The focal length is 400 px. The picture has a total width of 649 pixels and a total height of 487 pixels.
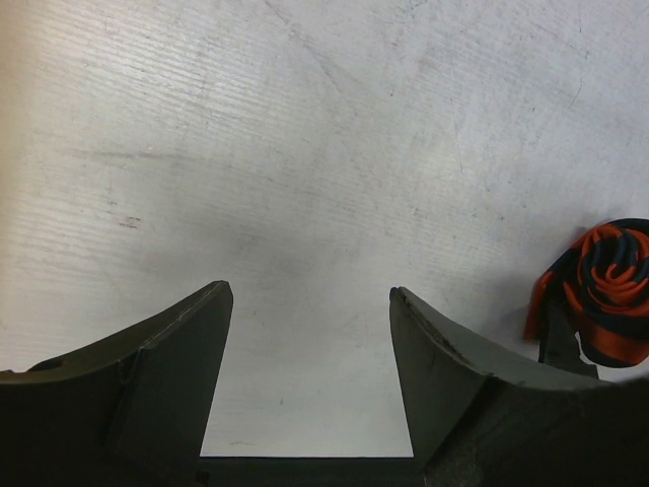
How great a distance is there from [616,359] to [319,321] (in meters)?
0.205

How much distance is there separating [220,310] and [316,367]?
0.136 m

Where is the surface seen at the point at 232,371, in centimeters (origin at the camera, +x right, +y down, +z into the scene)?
(-5.4, 7.4, 23.9)

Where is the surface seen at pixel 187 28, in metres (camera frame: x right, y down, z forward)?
(-0.064, -0.103, 0.186)

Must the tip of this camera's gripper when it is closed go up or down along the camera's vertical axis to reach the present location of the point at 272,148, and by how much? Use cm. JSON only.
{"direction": "up", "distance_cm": 7.0}

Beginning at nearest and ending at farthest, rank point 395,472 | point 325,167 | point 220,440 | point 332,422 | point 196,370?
point 196,370
point 325,167
point 220,440
point 332,422
point 395,472

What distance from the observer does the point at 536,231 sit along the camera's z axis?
291 millimetres

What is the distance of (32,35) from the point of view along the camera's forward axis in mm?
168

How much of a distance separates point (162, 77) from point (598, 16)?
0.277m

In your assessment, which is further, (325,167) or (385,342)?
(385,342)

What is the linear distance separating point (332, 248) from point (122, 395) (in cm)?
17.5

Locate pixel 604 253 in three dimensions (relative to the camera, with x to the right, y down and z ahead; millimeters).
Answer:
(195, 4, 273)

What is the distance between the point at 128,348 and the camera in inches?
3.32

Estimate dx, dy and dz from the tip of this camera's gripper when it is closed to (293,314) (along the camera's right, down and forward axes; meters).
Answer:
(-0.012, 0.023, 0.093)

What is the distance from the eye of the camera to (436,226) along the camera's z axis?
0.260 meters

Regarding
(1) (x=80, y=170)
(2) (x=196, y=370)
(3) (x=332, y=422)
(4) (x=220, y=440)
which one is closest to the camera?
(2) (x=196, y=370)

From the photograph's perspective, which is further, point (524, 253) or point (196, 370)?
point (524, 253)

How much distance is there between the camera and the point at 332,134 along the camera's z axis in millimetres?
222

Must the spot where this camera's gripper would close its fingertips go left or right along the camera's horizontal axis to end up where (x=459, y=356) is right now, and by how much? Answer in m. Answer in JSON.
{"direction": "right", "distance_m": 0.033}

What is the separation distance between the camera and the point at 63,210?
0.188 meters

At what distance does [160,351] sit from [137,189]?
132 mm

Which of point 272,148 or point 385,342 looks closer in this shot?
point 272,148

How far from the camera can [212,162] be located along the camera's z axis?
205 mm

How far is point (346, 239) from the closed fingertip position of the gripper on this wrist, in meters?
0.096

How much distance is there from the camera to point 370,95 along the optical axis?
223mm

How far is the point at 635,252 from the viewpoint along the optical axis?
0.260 meters

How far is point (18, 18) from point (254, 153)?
0.112 meters
